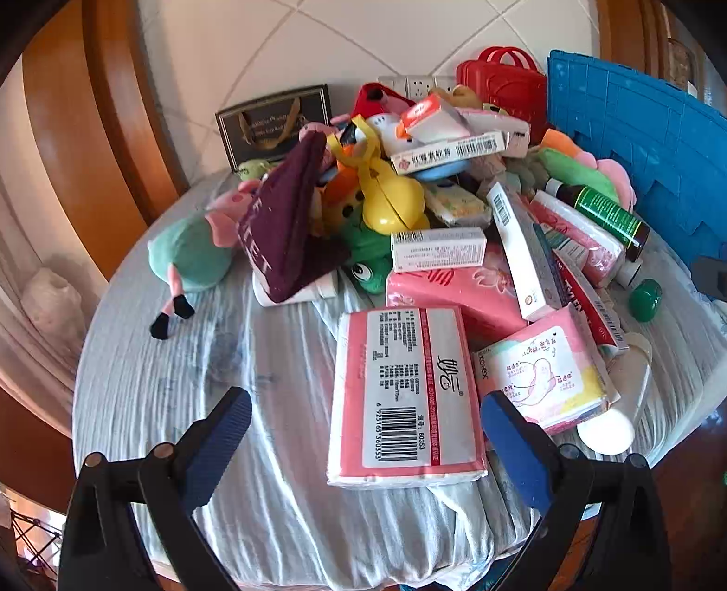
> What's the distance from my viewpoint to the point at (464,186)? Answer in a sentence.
Seen from the camera, the point at (464,186) lies at a depth of 27.5 centimeters.
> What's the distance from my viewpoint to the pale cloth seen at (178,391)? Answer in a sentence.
Seen from the camera, the pale cloth seen at (178,391) lies at a depth of 24.4 centimeters.
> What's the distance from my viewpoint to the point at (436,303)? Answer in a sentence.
Seen from the camera, the point at (436,303) lies at a depth of 22.9 centimeters.
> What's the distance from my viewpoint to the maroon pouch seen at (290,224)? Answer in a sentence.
Seen from the camera, the maroon pouch seen at (290,224) lies at a depth of 20.6 centimeters.
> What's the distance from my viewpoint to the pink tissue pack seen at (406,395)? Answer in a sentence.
Seen from the camera, the pink tissue pack seen at (406,395) lies at a depth of 17.4 centimeters.
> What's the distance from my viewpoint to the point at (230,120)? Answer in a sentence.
Seen from the camera, the point at (230,120) lies at a depth of 57.0 centimeters.
